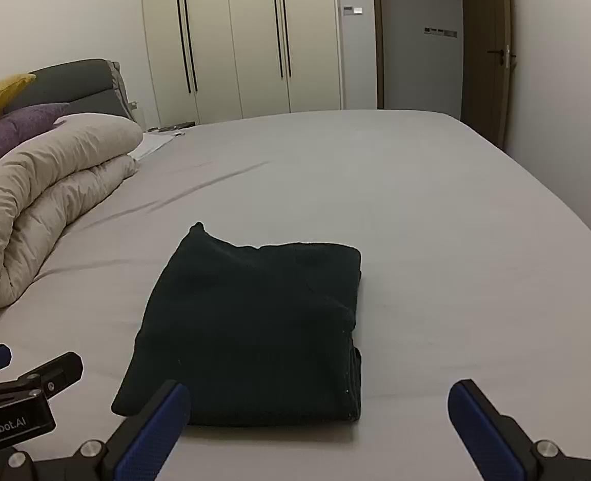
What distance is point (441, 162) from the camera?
2.325ft

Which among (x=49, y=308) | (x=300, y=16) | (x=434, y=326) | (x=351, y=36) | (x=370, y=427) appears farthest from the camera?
(x=351, y=36)

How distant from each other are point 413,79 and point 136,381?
3433 millimetres

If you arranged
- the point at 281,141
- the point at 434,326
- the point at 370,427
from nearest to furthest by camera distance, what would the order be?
the point at 370,427 → the point at 434,326 → the point at 281,141

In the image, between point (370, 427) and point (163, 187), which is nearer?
point (370, 427)

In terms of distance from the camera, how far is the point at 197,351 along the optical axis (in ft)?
0.988

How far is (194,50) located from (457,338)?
2694mm

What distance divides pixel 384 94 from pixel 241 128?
2.188 metres

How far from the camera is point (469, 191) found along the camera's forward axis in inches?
22.16

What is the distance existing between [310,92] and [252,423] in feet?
7.993

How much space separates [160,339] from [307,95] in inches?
92.41

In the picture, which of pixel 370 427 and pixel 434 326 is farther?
pixel 434 326

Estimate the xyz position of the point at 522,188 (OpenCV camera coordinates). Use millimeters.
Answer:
(500, -138, 564)

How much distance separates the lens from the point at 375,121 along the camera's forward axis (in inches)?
45.50

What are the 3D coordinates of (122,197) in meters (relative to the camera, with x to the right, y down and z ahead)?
(-0.517, -0.143, 0.838)

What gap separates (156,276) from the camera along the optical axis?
45.0 centimetres

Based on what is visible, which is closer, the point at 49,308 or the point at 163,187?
the point at 49,308

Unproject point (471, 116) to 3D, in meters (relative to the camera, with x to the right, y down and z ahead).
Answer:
(1.583, -1.211, 2.425)

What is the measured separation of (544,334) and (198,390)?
0.369m

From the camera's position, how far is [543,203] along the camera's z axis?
499mm

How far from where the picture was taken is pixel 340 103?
7.629ft

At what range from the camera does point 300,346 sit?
0.292 meters

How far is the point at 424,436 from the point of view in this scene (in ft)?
0.654
